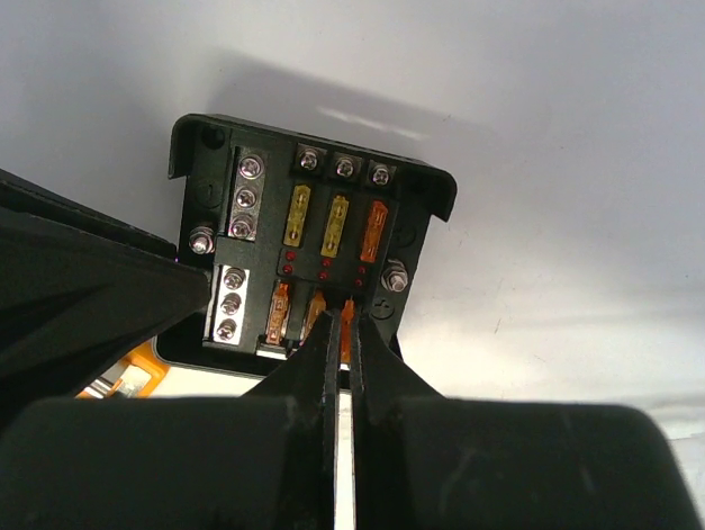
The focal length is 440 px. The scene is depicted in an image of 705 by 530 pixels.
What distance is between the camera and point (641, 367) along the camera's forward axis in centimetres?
21.1

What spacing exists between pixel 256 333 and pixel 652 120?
0.560 ft

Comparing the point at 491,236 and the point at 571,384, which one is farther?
the point at 571,384

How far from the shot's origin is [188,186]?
0.149 m

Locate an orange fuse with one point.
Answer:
(349, 314)

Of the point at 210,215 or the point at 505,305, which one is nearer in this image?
the point at 210,215

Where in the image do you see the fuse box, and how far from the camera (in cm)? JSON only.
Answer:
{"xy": [312, 249], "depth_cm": 14.8}

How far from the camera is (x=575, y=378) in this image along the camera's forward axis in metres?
0.209

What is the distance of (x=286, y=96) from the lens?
6.09 inches

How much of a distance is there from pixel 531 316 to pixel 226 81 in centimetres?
15.6

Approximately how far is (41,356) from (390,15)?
0.145m

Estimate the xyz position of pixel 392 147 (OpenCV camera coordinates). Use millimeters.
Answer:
(15, -43, 164)

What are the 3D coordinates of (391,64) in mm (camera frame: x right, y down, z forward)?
(14, -70, 154)

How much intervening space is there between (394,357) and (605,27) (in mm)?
144

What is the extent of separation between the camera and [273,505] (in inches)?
1.30

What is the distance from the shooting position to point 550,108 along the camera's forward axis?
0.164 meters

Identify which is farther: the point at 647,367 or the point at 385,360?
the point at 647,367

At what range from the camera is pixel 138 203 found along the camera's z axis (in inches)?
6.42

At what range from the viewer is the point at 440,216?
0.146 meters
